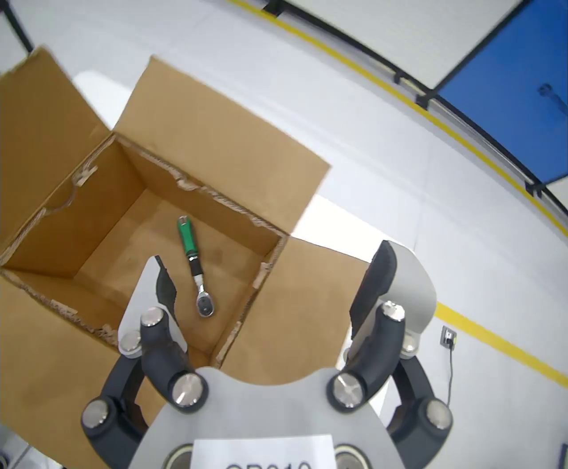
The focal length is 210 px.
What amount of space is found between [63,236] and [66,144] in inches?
5.41

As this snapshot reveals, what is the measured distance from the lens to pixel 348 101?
5.304 ft

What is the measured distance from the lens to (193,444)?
4.8 centimetres

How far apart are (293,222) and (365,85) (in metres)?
1.98

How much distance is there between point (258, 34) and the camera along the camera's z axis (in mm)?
1623

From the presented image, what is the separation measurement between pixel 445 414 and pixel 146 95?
1.363 feet

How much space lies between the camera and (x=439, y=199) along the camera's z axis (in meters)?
1.51

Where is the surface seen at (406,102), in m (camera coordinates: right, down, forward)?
(1.142, -1.107, 1.788)

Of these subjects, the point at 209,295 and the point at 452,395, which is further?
the point at 452,395

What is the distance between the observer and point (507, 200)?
1.71 metres

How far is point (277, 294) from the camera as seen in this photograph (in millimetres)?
273

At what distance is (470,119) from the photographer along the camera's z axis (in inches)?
69.08

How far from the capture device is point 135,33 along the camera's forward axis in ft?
4.38

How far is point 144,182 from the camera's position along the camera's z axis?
40.8cm

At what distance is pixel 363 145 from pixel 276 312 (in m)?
1.55

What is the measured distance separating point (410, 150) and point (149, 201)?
1833mm

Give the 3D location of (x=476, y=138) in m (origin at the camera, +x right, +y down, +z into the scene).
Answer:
(1.863, -0.841, 1.835)

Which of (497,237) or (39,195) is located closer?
(39,195)

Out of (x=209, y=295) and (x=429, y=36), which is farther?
(x=429, y=36)

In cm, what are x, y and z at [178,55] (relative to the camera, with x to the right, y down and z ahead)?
(-64.4, -115.5, 136.5)

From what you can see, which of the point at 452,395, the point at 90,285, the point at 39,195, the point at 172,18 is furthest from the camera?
the point at 172,18

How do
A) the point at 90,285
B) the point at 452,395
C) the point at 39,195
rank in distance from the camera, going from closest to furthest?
the point at 39,195 → the point at 90,285 → the point at 452,395

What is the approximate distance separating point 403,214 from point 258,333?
1.43 meters
